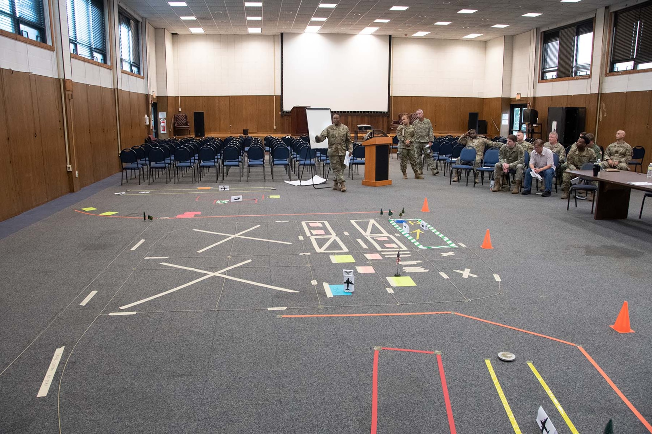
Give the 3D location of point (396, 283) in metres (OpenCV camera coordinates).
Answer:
(0.74, 0.69, 5.18)

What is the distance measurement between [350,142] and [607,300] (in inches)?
289

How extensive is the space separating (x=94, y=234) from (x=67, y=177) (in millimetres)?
4941

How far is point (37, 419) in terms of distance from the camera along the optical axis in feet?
9.41

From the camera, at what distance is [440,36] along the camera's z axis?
23.9 meters

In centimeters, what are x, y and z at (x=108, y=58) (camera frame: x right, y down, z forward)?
(-657, -478, 1495)

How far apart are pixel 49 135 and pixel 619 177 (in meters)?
10.9

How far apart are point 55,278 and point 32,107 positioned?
19.3 ft

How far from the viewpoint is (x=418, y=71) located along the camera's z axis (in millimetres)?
25109

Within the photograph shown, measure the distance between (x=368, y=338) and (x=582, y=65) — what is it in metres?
18.4

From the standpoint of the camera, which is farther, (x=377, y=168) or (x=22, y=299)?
(x=377, y=168)

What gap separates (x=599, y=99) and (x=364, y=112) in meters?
10.7

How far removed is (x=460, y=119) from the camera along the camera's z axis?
25.9 metres

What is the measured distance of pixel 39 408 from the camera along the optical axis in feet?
9.78

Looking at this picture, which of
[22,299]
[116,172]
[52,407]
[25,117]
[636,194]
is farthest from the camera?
[116,172]

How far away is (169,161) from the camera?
44.2 ft

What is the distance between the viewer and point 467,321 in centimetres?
423

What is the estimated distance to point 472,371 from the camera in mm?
3402

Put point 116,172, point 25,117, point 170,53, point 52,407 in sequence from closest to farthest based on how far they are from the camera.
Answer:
point 52,407 < point 25,117 < point 116,172 < point 170,53

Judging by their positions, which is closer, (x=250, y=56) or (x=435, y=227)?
(x=435, y=227)

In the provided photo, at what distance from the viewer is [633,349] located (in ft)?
12.3

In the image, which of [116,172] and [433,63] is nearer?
[116,172]

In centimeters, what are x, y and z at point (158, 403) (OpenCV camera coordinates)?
(-103, 114, 303)
